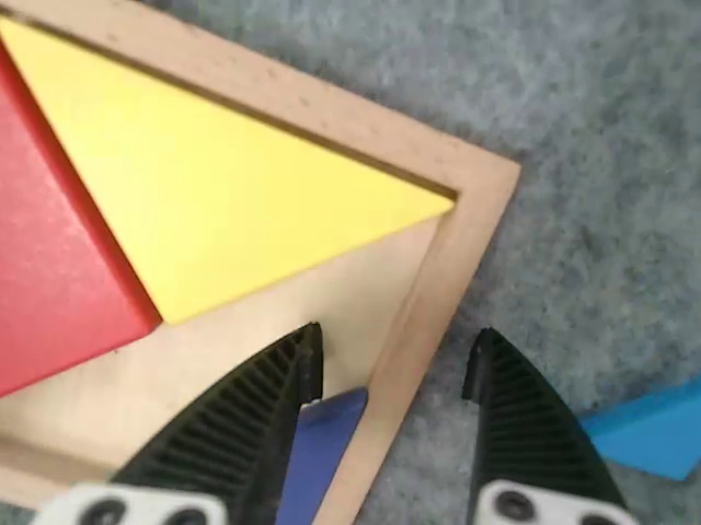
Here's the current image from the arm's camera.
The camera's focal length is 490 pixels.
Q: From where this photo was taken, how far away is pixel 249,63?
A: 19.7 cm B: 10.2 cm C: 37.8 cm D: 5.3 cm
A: B
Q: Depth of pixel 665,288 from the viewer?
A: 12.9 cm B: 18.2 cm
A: A
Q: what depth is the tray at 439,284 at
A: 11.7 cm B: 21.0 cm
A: A
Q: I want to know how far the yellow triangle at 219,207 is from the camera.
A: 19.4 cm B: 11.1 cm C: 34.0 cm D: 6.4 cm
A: B
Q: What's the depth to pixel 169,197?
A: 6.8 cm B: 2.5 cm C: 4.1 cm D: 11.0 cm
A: D
